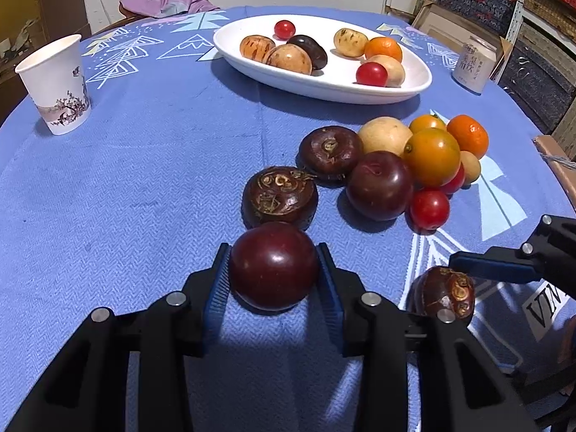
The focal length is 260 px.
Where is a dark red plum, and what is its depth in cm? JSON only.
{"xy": [274, 265], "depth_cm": 9.4}
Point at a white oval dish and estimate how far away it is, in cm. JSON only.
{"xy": [330, 88], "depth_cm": 18.2}
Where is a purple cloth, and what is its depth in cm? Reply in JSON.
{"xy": [167, 0], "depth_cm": 76.3}
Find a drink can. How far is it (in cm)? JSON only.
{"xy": [477, 65], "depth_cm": 27.8}
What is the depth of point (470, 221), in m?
0.150
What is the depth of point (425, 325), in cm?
6.5
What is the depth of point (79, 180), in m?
0.152
